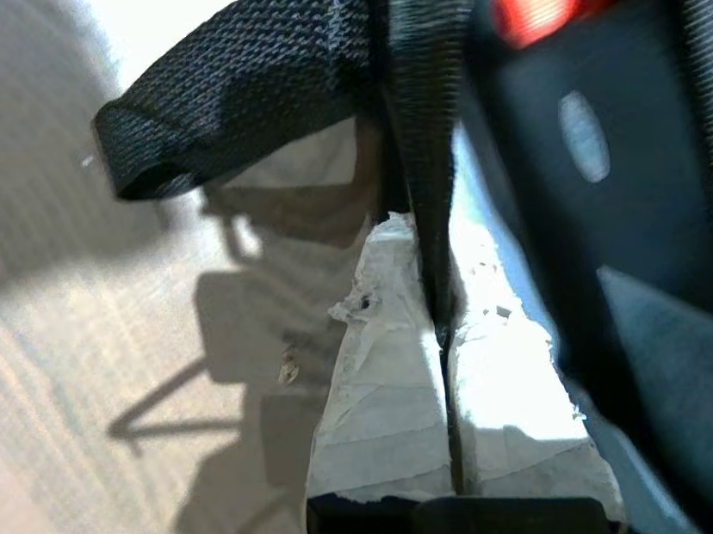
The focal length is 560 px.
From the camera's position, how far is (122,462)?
286 mm

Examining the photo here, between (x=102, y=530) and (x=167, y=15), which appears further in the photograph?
(x=102, y=530)

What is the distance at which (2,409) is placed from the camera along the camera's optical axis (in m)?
0.274

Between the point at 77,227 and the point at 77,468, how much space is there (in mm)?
124

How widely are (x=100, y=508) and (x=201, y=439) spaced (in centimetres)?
6.6

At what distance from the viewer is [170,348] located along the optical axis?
27.5 cm

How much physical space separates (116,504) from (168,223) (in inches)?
5.98

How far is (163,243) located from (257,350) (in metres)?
0.069

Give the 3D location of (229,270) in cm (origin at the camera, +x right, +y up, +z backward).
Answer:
(-6.1, -0.2, -27.2)

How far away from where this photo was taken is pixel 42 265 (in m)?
0.259

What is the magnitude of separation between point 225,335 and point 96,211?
3.23 inches

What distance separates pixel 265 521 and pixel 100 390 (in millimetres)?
111

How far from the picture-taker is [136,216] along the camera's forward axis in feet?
0.843

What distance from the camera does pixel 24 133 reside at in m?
0.246

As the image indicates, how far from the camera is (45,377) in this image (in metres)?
0.272

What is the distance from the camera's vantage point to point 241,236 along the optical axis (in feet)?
0.884

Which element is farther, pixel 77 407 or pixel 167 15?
pixel 77 407

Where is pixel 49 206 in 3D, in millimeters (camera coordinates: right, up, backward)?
(-137, 27, -253)

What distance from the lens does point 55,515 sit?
0.956 ft

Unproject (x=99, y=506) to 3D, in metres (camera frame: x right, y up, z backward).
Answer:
(-0.133, -0.125, -0.292)

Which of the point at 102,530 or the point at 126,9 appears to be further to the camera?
the point at 102,530
